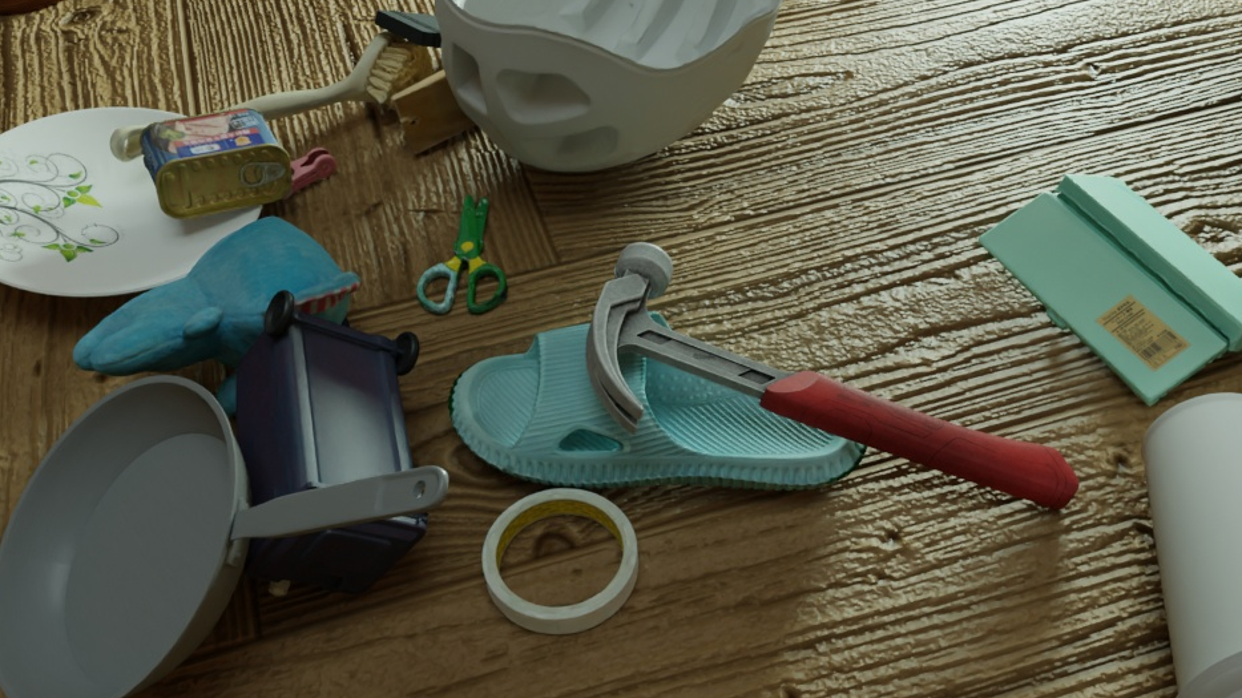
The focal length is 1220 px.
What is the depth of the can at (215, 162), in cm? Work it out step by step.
Edge pixels: (149, 174), (286, 151)
True size across the view ≈ 10.6 cm
Size in pixels = √((286 − 149)² + (174 − 151)²) = 139 px
Depth = focal length × true size ÷ size in pixels = 1220 × 10.6 ÷ 139 = 93.0 cm
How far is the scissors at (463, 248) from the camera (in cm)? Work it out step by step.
Edge pixels: (470, 196), (471, 313)
True size across the view ≈ 8.9 cm
Size in pixels = √((471 − 470)² + (313 − 196)²) = 117 px
Depth = focal length × true size ÷ size in pixels = 1220 × 8.9 ÷ 117 = 92.8 cm
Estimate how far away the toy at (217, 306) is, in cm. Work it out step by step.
Edge pixels: (78, 366), (332, 257)
True size across the view ≈ 18.4 cm
Size in pixels = √((332 − 78)² + (366 − 257)²) = 276 px
Depth = focal length × true size ÷ size in pixels = 1220 × 18.4 ÷ 276 = 81.3 cm
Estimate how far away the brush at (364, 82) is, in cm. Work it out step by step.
Edge pixels: (122, 161), (427, 49)
True size across the view ≈ 26.6 cm
Size in pixels = √((427 − 122)² + (161 − 49)²) = 325 px
Depth = focal length × true size ÷ size in pixels = 1220 × 26.6 ÷ 325 = 99.9 cm
